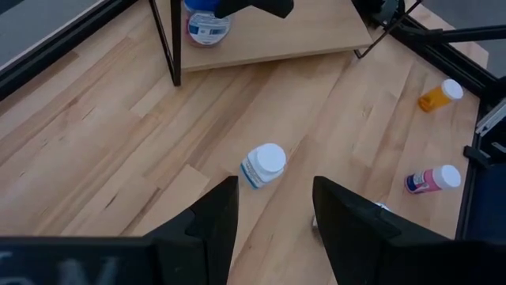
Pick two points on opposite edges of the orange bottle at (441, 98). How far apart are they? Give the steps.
True span: about 4.1 cm
Endpoints: (436, 87), (444, 105)
Span in the image = sqrt((444 - 436)^2 + (105 - 87)^2) = 20 px
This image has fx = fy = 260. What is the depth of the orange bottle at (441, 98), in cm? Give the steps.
Distance = focal length * true span / span in the image = 260 * 4.1 / 20 = 53.3 cm
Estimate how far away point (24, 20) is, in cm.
37.3
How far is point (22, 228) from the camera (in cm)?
30.3
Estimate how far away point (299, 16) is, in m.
0.486
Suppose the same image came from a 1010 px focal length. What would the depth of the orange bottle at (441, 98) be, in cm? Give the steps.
Distance = focal length * true span / span in the image = 1010 * 4.1 / 20 = 207.1 cm
